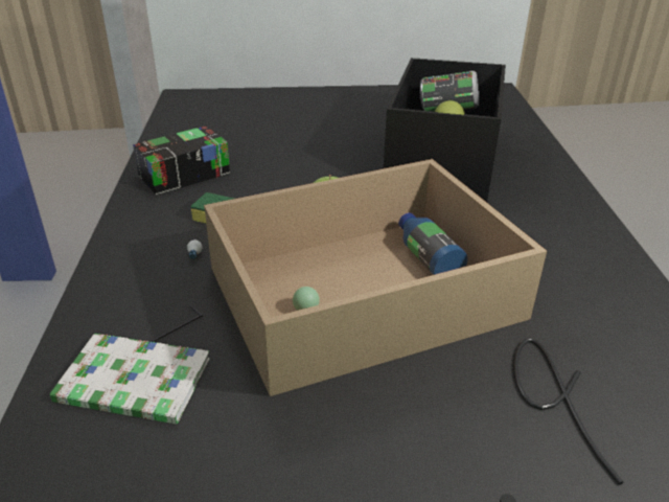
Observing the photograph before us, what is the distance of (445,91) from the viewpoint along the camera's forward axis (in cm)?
130.7

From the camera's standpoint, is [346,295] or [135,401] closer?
[135,401]

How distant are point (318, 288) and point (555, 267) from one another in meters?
0.39

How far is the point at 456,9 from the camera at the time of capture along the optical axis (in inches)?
64.66

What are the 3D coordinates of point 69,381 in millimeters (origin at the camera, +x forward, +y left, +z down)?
(809, 343, 169)

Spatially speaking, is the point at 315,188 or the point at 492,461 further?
the point at 315,188

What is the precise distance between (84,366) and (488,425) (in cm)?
52.4

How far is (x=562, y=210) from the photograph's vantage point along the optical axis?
1.20m

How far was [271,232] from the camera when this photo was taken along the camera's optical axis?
1036mm

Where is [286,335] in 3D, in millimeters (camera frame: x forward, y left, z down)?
(767, 57, 101)

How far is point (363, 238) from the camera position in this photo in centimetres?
111.0

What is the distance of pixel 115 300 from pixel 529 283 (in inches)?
24.08

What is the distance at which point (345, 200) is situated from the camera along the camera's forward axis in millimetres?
1062

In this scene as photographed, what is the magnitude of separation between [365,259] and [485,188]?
299 millimetres

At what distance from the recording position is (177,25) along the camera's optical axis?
1.62 meters

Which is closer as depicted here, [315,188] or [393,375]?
[393,375]

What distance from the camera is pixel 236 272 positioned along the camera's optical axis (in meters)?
0.84
